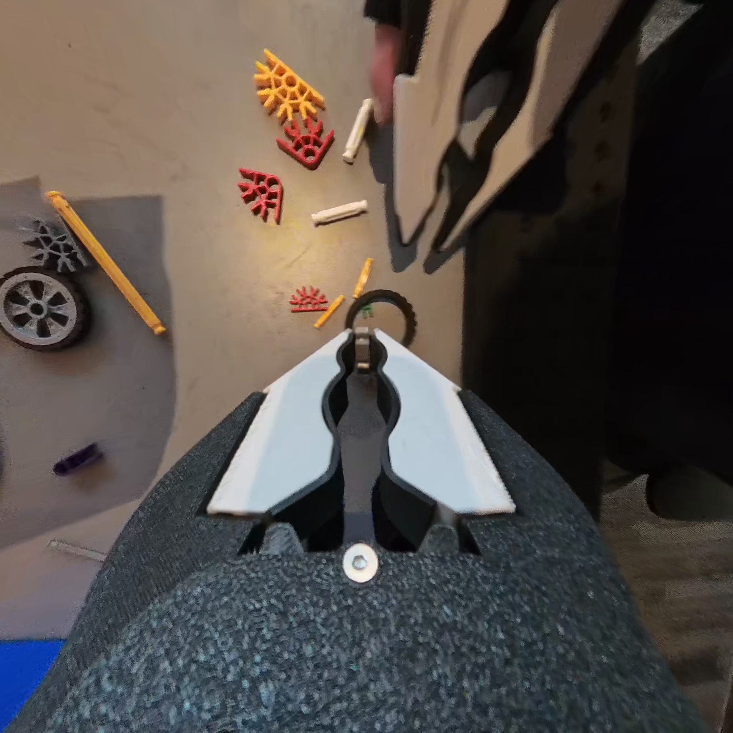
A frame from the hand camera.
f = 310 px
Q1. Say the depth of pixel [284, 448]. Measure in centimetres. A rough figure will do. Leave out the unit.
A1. 8

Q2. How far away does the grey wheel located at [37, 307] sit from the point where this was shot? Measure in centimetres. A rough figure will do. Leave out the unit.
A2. 17

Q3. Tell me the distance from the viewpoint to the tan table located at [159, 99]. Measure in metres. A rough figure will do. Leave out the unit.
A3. 0.16

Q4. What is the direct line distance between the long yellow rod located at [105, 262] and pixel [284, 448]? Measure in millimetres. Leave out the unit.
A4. 169

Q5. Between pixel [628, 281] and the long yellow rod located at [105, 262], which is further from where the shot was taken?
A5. pixel [628, 281]

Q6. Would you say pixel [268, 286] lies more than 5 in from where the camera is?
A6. Yes

